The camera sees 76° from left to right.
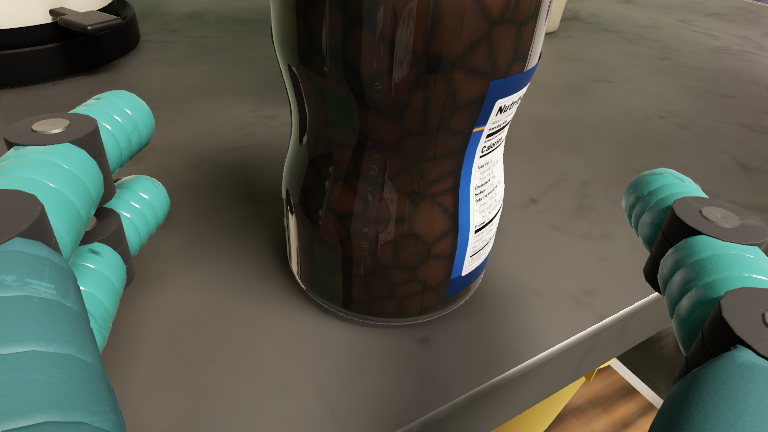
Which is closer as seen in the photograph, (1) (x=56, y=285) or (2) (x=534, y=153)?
(1) (x=56, y=285)

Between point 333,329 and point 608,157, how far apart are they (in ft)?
0.663

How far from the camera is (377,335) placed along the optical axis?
0.169m

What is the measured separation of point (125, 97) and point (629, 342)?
0.207m

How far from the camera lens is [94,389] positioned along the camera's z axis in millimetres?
52

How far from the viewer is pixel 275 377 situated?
15.3cm

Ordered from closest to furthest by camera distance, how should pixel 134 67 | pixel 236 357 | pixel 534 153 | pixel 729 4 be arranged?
pixel 236 357 → pixel 534 153 → pixel 134 67 → pixel 729 4

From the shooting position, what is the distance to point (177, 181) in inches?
9.31

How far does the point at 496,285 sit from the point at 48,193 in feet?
0.505

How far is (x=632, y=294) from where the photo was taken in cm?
19.4

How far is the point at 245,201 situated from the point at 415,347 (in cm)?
11.0

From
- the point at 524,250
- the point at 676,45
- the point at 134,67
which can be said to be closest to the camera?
the point at 524,250

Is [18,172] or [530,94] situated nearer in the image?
[18,172]

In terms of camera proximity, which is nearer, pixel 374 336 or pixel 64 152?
pixel 64 152

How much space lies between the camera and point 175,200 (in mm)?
224

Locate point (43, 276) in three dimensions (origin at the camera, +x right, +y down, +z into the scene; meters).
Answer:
(-0.043, 0.008, 0.062)

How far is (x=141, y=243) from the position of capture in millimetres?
122

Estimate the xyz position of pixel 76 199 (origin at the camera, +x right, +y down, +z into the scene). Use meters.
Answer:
(-0.053, -0.003, 0.085)

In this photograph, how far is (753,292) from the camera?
81 millimetres

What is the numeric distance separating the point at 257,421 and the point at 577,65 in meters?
0.387

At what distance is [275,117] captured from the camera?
29.9cm

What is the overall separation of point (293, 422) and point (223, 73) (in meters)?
0.278

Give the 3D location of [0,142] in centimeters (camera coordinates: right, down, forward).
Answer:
(-20.0, -3.8, 25.5)
